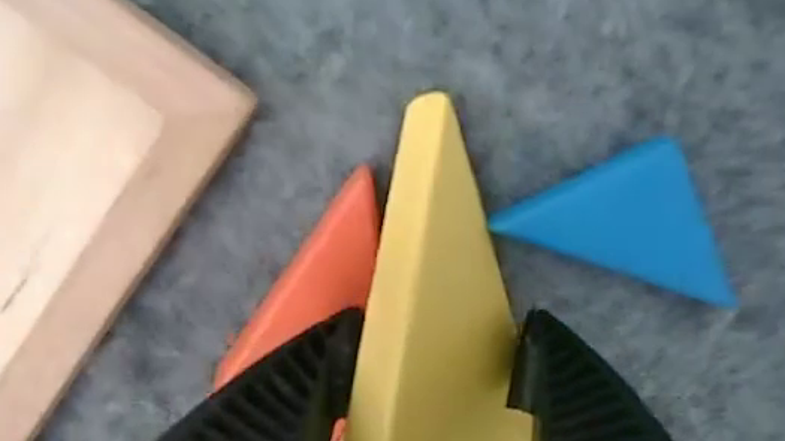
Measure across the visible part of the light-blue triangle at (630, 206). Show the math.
Actual size ≈ 2.4 cm
Endpoints: (610, 268), (652, 139)
Size in pixels = √((652 - 610)² + (268 - 139)²) = 136 px
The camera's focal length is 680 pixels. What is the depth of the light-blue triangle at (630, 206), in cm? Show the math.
Depth = focal length · actual size / size in pixels = 680 · 2.4 / 136 = 12.0 cm
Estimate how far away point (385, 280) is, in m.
0.11
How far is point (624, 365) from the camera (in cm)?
13.5
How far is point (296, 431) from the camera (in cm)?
9.4
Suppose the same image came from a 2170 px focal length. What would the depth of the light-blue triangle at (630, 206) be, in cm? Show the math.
Depth = focal length · actual size / size in pixels = 2170 · 2.4 / 136 = 38.3 cm
